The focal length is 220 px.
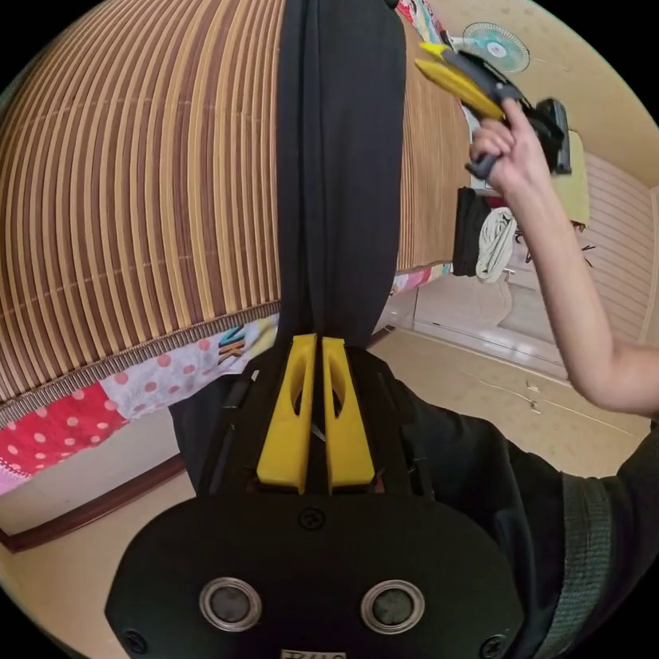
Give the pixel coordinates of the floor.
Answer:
(494, 383)

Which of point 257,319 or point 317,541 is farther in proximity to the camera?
point 257,319

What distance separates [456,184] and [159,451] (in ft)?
6.11

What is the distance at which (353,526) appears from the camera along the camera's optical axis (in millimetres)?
41

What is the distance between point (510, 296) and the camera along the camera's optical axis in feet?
6.16

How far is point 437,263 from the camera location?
26.81 inches

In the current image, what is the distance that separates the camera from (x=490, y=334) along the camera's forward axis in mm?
2107

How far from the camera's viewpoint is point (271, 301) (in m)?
0.21

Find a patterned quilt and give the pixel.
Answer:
(95, 407)

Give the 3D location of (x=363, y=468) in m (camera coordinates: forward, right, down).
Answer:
(0.061, 0.011, 0.042)

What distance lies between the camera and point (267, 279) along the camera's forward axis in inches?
7.82

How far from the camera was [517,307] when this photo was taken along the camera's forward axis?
1.86 meters

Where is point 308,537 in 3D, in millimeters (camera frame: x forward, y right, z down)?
(39, -5, 49)

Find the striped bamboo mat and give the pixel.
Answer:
(135, 192)

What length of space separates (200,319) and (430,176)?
632 millimetres

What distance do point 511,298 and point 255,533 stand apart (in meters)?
2.66

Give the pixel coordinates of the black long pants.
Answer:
(343, 152)

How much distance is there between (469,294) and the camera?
213.1 centimetres

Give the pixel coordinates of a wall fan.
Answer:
(494, 44)

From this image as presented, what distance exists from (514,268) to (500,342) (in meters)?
0.80
